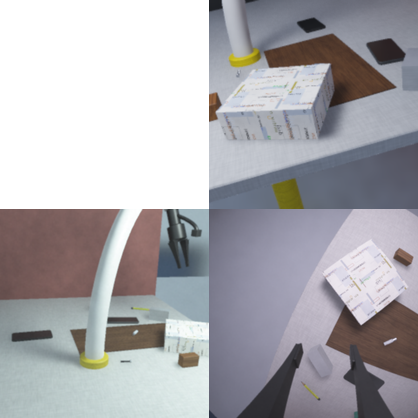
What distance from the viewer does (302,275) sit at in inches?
43.11

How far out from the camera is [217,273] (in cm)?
138.2

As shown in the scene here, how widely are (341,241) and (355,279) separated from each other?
0.522ft

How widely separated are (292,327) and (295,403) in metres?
0.336

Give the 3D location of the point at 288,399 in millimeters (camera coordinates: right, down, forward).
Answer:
(-118, 360, 440)

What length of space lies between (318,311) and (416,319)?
325 mm

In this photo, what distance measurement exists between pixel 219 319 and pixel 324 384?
5.561ft

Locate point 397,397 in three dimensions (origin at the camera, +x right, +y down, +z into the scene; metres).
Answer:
(0.315, 0.342, 0.338)

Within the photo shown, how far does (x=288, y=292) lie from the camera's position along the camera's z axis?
113.6cm

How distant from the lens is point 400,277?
26.0cm

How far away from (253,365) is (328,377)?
1.289 m

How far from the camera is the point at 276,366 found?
43.3cm

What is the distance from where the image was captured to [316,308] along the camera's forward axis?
1.246 feet

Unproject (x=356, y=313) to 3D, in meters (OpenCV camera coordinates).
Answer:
(0.106, 0.000, 0.294)

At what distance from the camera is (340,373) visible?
1.247 ft

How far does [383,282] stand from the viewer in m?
0.272

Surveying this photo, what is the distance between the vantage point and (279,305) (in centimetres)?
116.9
